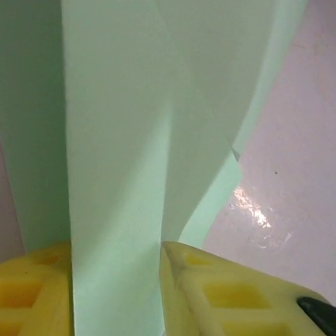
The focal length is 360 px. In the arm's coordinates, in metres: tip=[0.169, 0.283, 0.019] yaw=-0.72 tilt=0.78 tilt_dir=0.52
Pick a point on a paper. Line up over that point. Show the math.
Paper: pixel (130, 93)
Going straight down, the gripper lands at: (124, 259)
Error right in the picture ~ 0.002 m
Error up in the picture ~ 0.046 m
Picture right, in the arm's axes = (cos(yaw), sin(yaw)) = (cos(-0.72), sin(-0.72)) = (0.752, -0.659)
Picture up, in the arm's axes = (-sin(yaw), cos(yaw)) = (0.659, 0.752)
Move = error right * picture right + error up * picture up = 0.002 * (0.752, -0.659) + 0.046 * (0.659, 0.752) = (0.032, 0.033) m
Target = tip + move = (0.169, 0.283) + (0.032, 0.033) = (0.201, 0.316) m
Length of the move = sqrt(0.032**2 + 0.033**2) = 0.046 m
Lined up before moving (within 0.02 m)? 0.046 >= 0.02, so no
